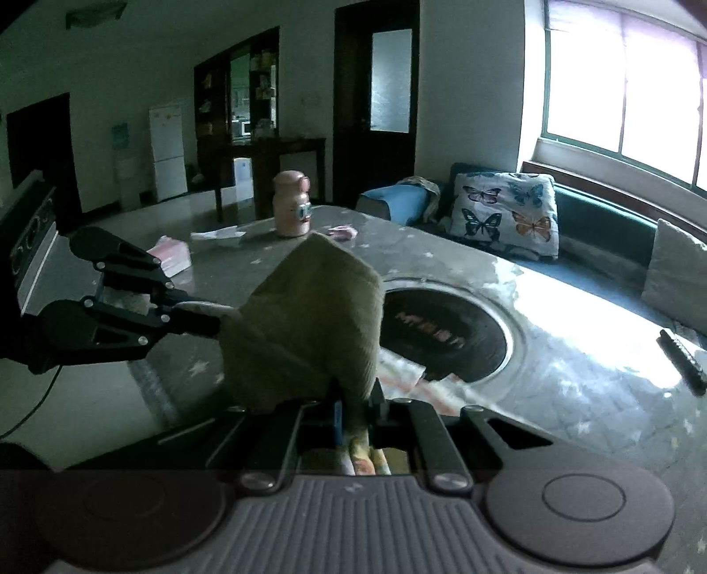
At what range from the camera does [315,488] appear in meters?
0.054

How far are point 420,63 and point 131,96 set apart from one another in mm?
4136

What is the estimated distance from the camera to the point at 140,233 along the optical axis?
3.113 meters

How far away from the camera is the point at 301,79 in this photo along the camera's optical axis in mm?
2652

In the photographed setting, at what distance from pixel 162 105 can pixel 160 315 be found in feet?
16.839

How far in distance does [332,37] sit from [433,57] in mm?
1101

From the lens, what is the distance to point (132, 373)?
0.364 metres

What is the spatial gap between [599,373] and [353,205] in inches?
115.18

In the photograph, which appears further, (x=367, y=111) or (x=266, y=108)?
(x=266, y=108)

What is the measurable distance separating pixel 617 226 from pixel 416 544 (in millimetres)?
2042

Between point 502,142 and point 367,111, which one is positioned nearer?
point 502,142

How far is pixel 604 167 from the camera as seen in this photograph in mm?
1773

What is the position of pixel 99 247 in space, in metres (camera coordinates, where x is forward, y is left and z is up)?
(0.212, 0.214, 0.050)

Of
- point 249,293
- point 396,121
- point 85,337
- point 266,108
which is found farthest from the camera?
point 266,108

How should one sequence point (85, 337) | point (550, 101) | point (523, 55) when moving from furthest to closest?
point (550, 101) → point (523, 55) → point (85, 337)

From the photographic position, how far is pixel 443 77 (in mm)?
1824

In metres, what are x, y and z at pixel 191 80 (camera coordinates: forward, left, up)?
(3.766, 2.525, 3.550)

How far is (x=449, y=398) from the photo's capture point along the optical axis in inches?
13.65

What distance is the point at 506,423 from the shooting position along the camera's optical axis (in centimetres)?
7.9

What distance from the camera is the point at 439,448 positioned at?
0.065m

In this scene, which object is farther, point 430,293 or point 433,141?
point 433,141

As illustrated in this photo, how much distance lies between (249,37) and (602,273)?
14.182 ft

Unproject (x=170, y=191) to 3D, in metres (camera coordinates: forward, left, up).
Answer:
(4.245, 2.801, 1.767)
